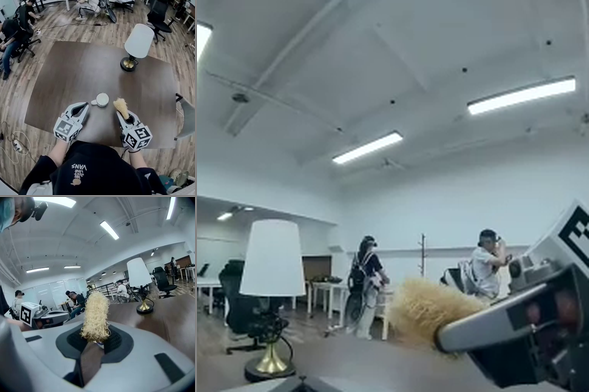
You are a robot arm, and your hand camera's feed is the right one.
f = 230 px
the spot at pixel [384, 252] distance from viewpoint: 468 cm.
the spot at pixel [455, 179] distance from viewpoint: 440 cm.
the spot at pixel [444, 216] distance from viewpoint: 432 cm.
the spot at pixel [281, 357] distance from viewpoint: 46 cm.
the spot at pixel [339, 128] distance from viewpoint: 395 cm.
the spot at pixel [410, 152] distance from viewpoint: 461 cm.
